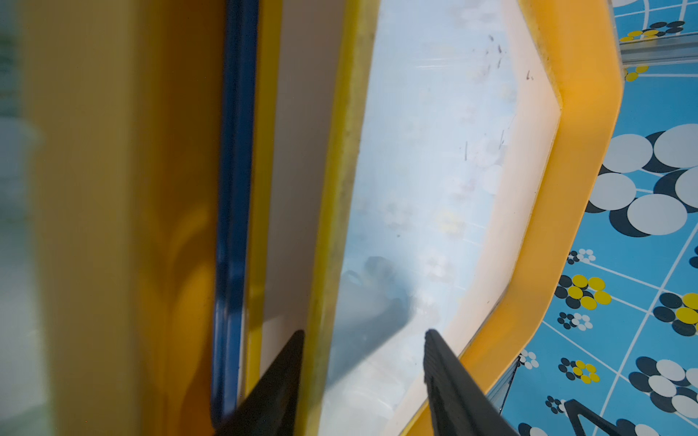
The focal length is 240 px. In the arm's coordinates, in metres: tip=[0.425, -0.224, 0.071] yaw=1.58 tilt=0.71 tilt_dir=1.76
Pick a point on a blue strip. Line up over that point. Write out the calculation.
Blue strip: at (241, 156)
Going straight down, the gripper lands at: (360, 342)
Gap right in the image ≈ -0.022 m
Gap up in the image ≈ 0.065 m
Image right, in the arm's axes = (cos(yaw), sin(yaw)) = (cos(1.58), sin(1.58)) = (-0.009, 1.000)
Image up, in the arm's axes = (-sin(yaw), cos(yaw)) = (-1.000, -0.009)
Move = gap right · image right + gap up · image up = -0.022 · (-0.009, 1.000) + 0.065 · (-1.000, -0.009) = (-0.065, -0.023) m
Target = tip + move = (0.425, -0.224) + (-0.065, -0.023) = (0.360, -0.247) m
Length of the move = √((-0.065)² + (-0.023)²) = 0.069 m
Lined up before moving (within 0.02 m)? 0.069 ≥ 0.02, so no
